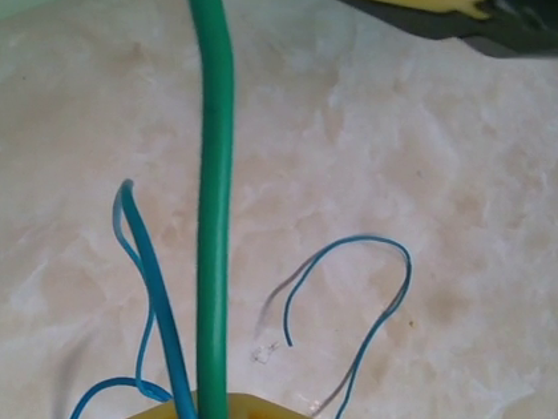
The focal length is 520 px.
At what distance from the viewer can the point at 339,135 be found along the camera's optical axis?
298mm

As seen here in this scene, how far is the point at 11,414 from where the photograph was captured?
174mm

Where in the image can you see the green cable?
[218, 236]

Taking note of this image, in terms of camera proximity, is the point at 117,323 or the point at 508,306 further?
the point at 508,306

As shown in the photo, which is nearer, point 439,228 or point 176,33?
point 176,33

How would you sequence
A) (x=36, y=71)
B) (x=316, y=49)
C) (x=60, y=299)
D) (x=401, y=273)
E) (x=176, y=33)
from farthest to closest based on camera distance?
(x=316, y=49)
(x=401, y=273)
(x=176, y=33)
(x=36, y=71)
(x=60, y=299)

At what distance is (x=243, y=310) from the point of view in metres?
0.23

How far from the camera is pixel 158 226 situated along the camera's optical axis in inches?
8.87

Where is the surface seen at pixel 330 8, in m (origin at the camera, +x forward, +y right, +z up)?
(0.327, 0.030, 0.122)

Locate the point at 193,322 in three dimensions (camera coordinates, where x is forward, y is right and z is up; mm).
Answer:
(220, -37, -48)

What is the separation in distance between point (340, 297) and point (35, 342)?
14.4 centimetres

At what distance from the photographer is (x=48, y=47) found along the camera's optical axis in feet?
0.74

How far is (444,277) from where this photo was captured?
1.000ft

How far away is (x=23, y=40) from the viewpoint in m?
0.22

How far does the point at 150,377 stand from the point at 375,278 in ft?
0.42

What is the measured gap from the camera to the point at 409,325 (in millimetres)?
280

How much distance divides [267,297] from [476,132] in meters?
0.20

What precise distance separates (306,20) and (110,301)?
0.20 metres
